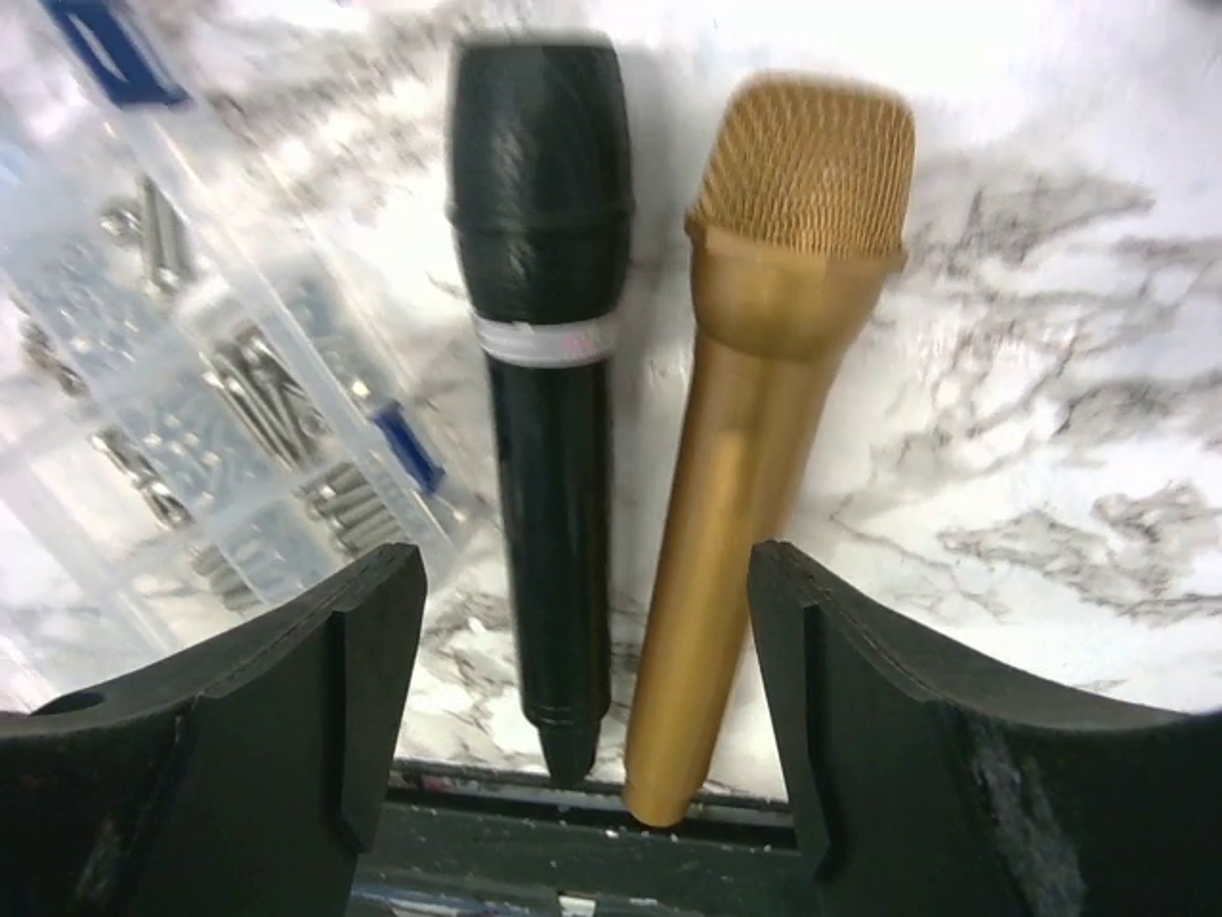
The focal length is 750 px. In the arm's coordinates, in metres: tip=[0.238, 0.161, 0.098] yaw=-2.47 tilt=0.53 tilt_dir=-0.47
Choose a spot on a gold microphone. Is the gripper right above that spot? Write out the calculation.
Gold microphone: at (795, 220)
Going straight down, the gripper lands at: (661, 423)
Error right in the image: about 0.036 m
Error up in the image: about 0.062 m
Image right, in the arm's axes = (cos(yaw), sin(yaw)) = (cos(-2.47), sin(-2.47)) = (-0.783, -0.622)
Image up, in the arm's axes = (-sin(yaw), cos(yaw)) = (0.622, -0.783)
Move = error right * image right + error up * image up = 0.036 * (-0.783, -0.622) + 0.062 * (0.622, -0.783) = (0.010, -0.071) m
New position = tip + move = (0.238, 0.161) + (0.010, -0.071) = (0.248, 0.090) m
Length of the move = sqrt(0.010^2 + (-0.071)^2) = 0.072 m
Lined up (within 0.02 m)? 0.072 >= 0.02, so no
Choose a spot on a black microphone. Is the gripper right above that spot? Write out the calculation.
Black microphone: at (541, 163)
Going straight down, the gripper lands at: (661, 423)
Error right in the image: about -0.018 m
Error up in the image: about 0.073 m
Image right, in the arm's axes = (cos(yaw), sin(yaw)) = (cos(-2.47), sin(-2.47)) = (-0.783, -0.622)
Image up, in the arm's axes = (-sin(yaw), cos(yaw)) = (0.622, -0.783)
Move = error right * image right + error up * image up = -0.018 * (-0.783, -0.622) + 0.073 * (0.622, -0.783) = (0.059, -0.046) m
New position = tip + move = (0.238, 0.161) + (0.059, -0.046) = (0.297, 0.115) m
Length of the move = sqrt(0.059^2 + (-0.046)^2) = 0.075 m
Lined up (within 0.02 m)? 0.075 >= 0.02, so no
